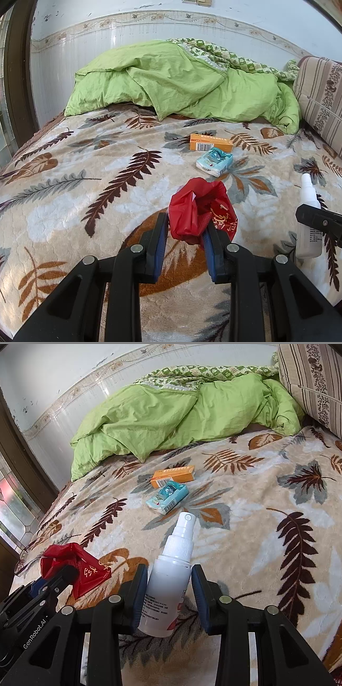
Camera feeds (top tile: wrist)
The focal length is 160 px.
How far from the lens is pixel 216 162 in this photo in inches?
12.19

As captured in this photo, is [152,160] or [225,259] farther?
[152,160]

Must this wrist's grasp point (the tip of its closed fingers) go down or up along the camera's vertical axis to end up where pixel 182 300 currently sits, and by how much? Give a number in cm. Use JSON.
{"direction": "down", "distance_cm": 9.0}

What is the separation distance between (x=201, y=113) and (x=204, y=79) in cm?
14.4

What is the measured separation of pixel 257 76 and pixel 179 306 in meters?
0.87

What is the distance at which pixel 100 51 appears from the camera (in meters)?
0.67

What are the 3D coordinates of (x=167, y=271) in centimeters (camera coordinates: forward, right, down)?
(15.0, -0.6, 10.7)

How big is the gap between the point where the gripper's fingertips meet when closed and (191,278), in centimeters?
7.7

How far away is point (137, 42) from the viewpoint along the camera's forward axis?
0.67 meters

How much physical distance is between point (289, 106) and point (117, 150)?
0.72m

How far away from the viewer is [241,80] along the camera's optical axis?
58.8 centimetres

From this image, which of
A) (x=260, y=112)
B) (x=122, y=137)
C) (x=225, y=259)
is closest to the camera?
(x=225, y=259)

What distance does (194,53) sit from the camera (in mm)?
570

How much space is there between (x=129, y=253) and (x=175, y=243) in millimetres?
120

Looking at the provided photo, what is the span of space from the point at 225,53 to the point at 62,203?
2.948 ft

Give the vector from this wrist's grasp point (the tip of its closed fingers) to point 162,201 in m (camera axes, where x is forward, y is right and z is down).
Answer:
(0.113, -0.023, 0.008)

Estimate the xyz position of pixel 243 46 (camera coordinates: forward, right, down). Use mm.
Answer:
(697, 420, -776)

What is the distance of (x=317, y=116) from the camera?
0.48 metres

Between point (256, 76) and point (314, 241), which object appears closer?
point (314, 241)

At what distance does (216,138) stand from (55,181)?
382mm

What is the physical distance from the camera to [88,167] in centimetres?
30.5

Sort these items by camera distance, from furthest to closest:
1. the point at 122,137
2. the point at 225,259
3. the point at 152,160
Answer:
the point at 122,137 → the point at 152,160 → the point at 225,259

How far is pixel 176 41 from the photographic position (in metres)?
0.62

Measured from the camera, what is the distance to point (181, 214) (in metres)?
0.09

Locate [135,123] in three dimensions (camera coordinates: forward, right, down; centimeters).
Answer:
(50.1, -11.5, -15.4)

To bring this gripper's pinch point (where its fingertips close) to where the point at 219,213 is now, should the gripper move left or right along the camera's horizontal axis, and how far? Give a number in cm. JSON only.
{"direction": "right", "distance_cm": 2.9}

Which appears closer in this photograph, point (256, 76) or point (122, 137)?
point (122, 137)
